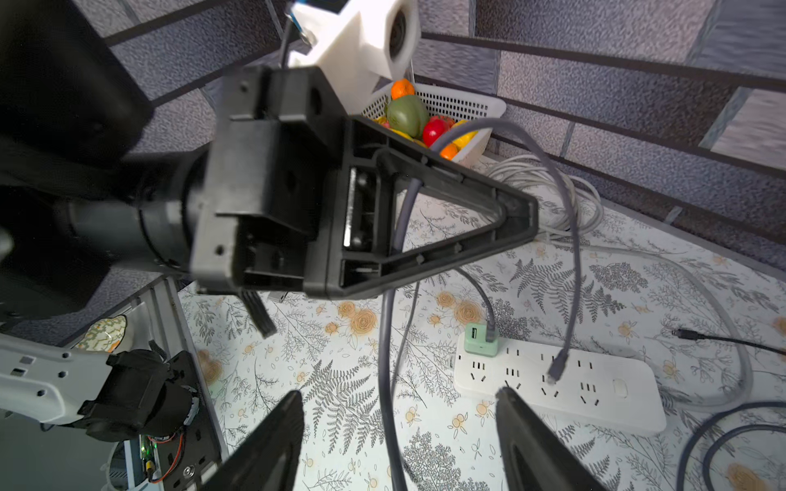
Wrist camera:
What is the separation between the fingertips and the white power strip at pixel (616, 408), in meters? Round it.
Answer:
about 0.35 meters
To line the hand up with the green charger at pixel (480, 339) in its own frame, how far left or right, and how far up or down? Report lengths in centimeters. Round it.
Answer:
10 centimeters to the right, 16 centimeters down
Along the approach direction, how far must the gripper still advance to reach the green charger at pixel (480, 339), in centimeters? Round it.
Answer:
about 20 centimeters
